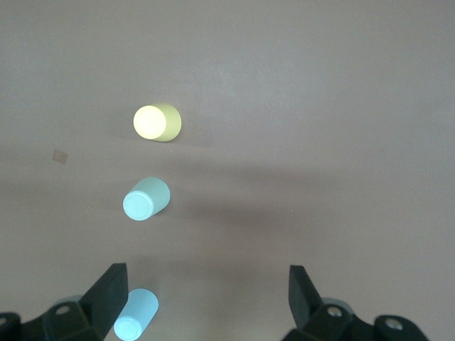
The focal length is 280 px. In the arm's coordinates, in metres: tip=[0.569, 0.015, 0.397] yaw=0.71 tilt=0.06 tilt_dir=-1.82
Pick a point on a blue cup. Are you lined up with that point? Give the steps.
Blue cup: pixel (149, 197)
Where the gripper would land: (231, 171)
Error right in the picture: about -0.144 m
Error up in the picture: about -0.034 m
Picture right, in the arm's axes = (cos(yaw), sin(yaw)) = (cos(0.71), sin(0.71)) = (0.758, 0.652)
Picture up, in the arm's axes = (-sin(yaw), cos(yaw)) = (-0.652, 0.758)
Move = error right * picture right + error up * picture up = -0.144 * (0.758, 0.652) + (-0.034) * (-0.652, 0.758) = (-0.087, -0.120) m
Target = tip + move = (0.569, 0.015) + (-0.087, -0.120) = (0.482, -0.105) m
Length of the move = sqrt((-0.087)^2 + (-0.120)^2) = 0.148 m
Lined up (within 0.02 m)? 0.148 >= 0.02, so no
